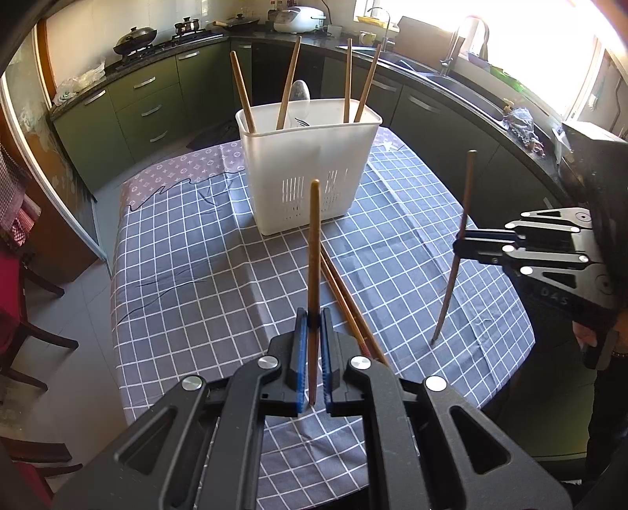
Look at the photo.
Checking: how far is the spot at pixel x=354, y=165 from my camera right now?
26.1 cm

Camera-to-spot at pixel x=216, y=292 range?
27.2 cm

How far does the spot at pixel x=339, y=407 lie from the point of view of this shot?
6.6 cm

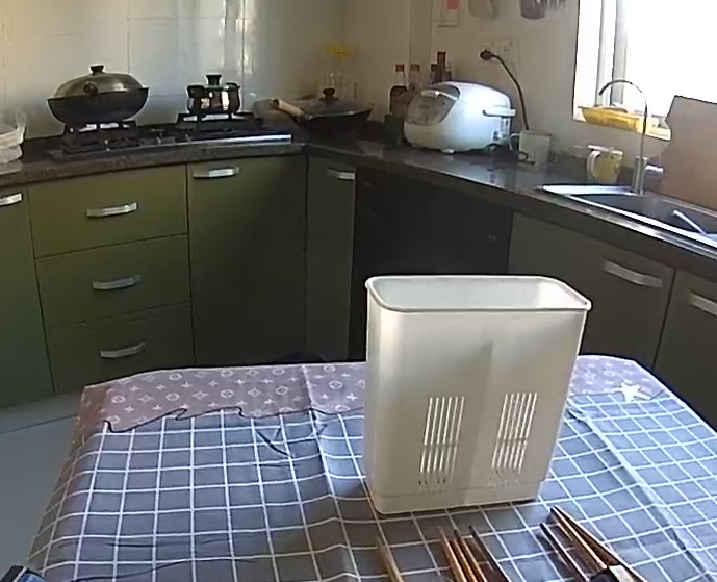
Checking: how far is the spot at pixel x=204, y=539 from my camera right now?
39.8 cm

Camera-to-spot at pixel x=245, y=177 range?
192.6 cm

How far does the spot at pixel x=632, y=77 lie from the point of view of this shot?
170.6 cm

